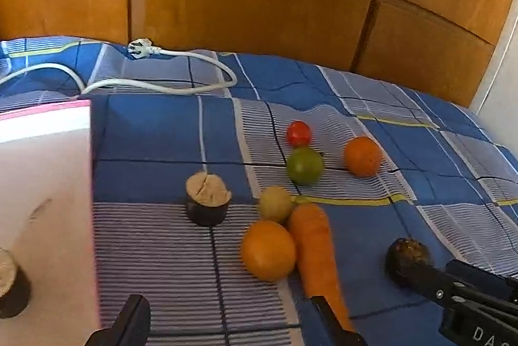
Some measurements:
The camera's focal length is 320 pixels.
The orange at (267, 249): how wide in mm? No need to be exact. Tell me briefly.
The span of the orange at (267, 249) from edge to edge is 36 mm.

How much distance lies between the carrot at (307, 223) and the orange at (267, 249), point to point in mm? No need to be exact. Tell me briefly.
Between the carrot at (307, 223) and the orange at (267, 249), the distance is 38 mm.

